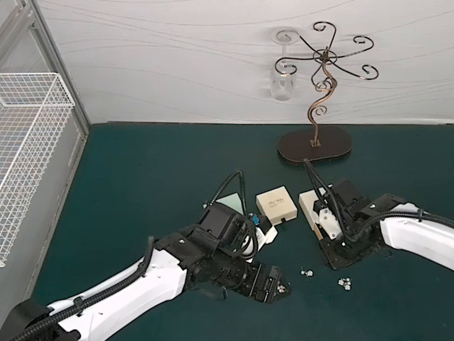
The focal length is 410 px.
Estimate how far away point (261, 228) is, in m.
0.764
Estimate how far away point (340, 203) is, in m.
0.746
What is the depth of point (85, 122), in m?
1.232
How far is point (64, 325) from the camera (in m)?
0.444
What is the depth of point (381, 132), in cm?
121.1
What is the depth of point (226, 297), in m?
0.714
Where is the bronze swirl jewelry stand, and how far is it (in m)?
(326, 72), 0.988 m
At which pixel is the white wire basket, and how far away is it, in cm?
(12, 127), 79.0 cm
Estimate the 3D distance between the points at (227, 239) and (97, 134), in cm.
73.4
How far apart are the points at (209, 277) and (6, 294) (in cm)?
53.3
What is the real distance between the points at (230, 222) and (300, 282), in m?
0.335
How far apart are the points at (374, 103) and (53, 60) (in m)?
0.872
